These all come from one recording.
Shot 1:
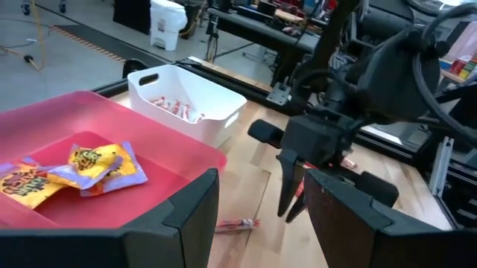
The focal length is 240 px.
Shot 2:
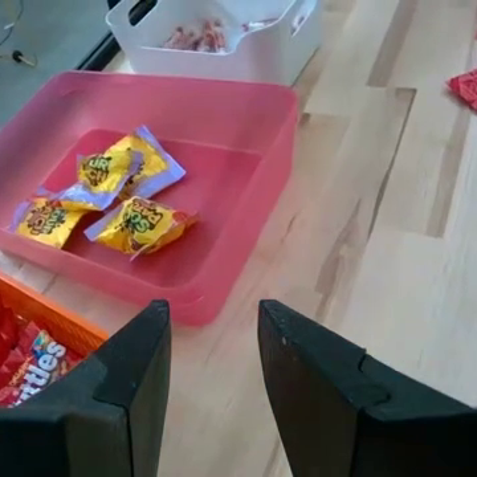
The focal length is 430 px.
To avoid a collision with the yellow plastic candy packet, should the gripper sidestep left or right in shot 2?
Right.

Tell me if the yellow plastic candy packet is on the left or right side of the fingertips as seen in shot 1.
Left.

